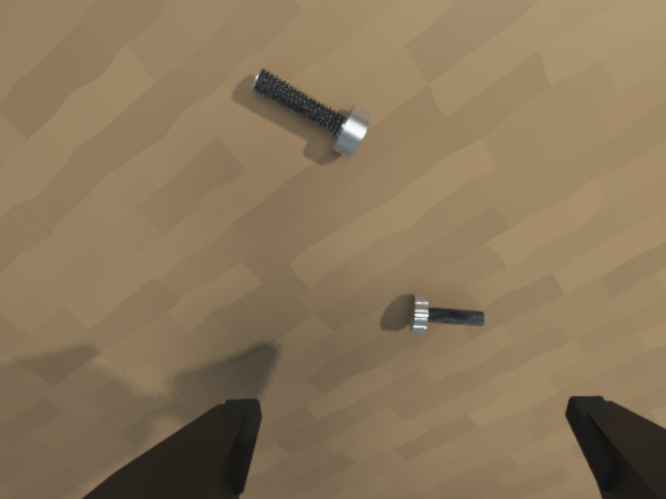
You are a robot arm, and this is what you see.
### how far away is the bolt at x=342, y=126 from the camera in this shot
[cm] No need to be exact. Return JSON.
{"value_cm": 18}

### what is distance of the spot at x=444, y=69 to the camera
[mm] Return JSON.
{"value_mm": 183}

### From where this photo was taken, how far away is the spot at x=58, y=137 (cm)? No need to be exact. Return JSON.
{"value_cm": 21}

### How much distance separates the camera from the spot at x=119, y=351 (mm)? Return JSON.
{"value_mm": 263}

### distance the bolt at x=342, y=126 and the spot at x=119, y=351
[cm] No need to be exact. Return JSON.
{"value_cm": 18}

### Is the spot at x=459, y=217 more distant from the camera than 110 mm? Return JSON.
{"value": true}

